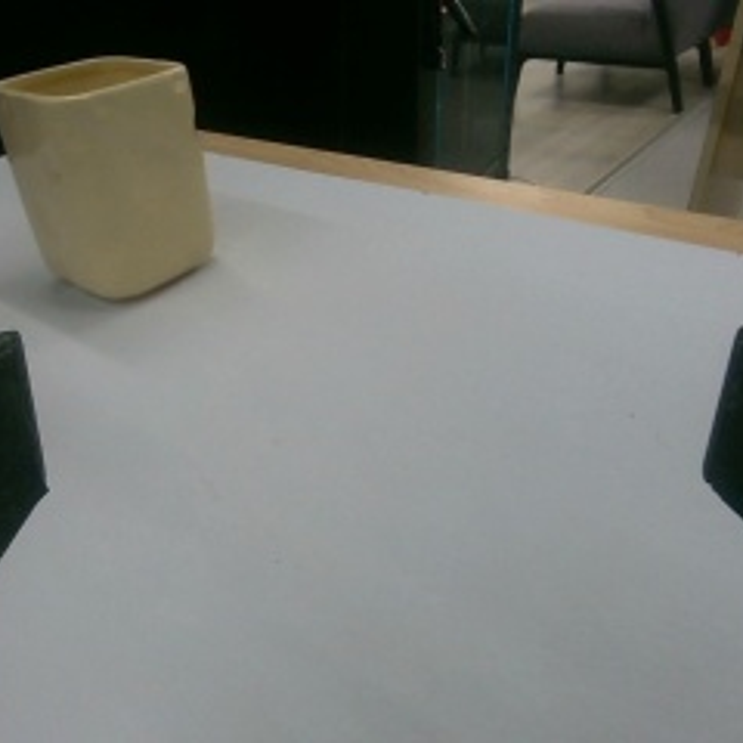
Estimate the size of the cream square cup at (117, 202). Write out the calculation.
Actual size ≈ 14.2 cm
Opposite edges: (82, 59), (141, 296)
Size in pixels = √((141 − 82)² + (296 − 59)²) = 244 px
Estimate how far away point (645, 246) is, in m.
0.389
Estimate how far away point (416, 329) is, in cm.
33.2
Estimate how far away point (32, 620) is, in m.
0.209
